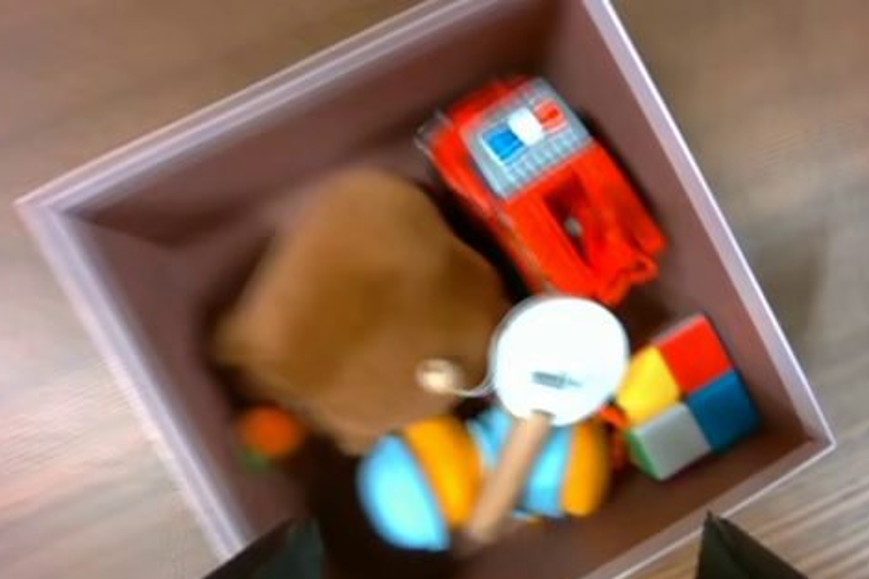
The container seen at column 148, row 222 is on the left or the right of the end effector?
left

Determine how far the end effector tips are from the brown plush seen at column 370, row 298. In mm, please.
124mm

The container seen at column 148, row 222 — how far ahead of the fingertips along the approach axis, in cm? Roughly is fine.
15cm

